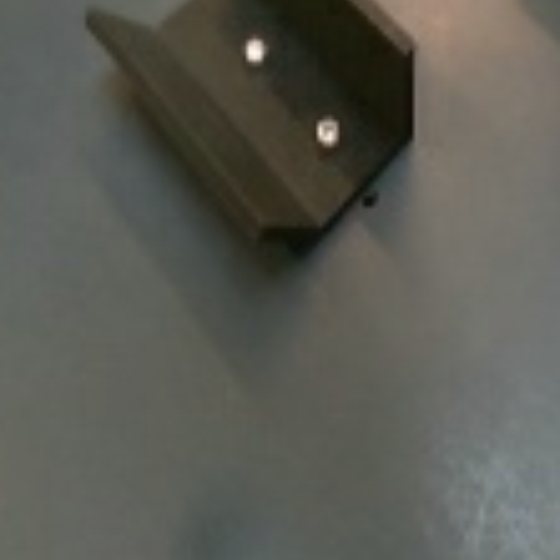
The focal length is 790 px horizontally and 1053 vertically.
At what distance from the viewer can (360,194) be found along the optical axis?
340 millimetres

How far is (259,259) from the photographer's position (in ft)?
1.109

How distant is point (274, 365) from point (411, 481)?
0.209 ft

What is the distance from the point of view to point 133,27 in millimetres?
364

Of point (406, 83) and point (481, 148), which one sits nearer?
point (406, 83)

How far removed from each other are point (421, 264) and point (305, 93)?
0.084 meters

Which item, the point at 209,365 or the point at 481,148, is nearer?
the point at 209,365

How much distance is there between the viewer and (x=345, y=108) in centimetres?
35.6

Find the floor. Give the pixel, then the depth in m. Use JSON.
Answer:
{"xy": [169, 239], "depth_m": 0.347}

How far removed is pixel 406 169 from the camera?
0.345 meters

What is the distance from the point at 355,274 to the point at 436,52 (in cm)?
9.8

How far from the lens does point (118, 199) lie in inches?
14.08

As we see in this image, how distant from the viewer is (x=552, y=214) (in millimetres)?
327

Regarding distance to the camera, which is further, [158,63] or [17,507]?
[158,63]

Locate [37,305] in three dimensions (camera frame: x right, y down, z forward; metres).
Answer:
(-0.098, 0.007, 0.343)

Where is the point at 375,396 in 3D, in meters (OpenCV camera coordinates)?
(0.038, 0.034, 0.310)

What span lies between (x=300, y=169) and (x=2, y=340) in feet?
0.432

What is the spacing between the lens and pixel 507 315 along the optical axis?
1.029 ft
